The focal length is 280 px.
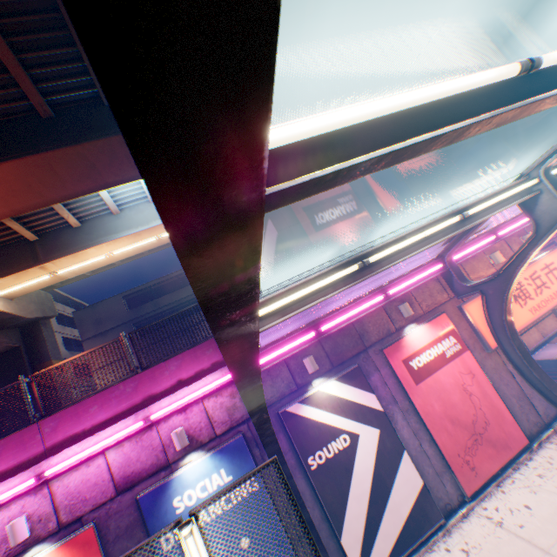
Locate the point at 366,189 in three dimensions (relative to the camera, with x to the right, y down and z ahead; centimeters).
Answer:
(1167, -1178, 3678)

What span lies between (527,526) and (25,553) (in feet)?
35.8

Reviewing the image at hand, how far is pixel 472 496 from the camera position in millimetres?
7594

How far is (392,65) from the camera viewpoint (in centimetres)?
1176

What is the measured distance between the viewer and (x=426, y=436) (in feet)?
26.0

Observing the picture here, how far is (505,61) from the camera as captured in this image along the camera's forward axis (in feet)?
49.9

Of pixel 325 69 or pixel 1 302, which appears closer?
pixel 325 69

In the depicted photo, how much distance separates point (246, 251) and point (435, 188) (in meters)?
27.3

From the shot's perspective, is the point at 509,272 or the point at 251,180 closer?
the point at 251,180

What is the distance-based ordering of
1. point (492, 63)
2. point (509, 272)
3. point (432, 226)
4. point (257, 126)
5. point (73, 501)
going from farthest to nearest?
point (492, 63) > point (509, 272) > point (73, 501) > point (432, 226) > point (257, 126)

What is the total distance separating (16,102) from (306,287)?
393 inches

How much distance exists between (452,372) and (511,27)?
18.1m

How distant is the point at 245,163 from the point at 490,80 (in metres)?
2.02

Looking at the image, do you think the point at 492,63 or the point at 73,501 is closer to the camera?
the point at 73,501

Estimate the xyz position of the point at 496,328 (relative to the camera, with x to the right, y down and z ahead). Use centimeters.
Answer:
(626, 144, 800)

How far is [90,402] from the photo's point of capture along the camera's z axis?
6.88 metres

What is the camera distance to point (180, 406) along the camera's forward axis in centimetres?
698

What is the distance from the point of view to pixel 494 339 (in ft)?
26.6

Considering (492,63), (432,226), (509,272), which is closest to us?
(432,226)

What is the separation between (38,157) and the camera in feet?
26.1

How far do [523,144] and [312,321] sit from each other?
111ft

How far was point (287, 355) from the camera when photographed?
273 inches

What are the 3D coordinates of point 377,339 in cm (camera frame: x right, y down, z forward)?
(303, 188, 855)
